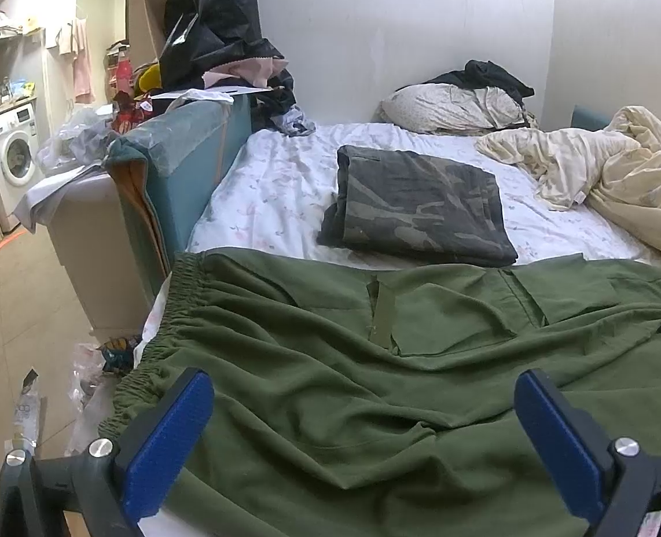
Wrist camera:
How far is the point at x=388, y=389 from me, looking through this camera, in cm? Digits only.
34.3
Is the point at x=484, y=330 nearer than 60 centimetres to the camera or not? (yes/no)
Yes.
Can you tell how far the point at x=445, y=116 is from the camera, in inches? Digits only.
51.3
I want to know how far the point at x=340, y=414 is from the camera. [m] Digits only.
0.287
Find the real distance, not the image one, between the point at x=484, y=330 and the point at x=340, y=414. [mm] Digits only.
230
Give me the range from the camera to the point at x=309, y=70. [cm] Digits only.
141.4
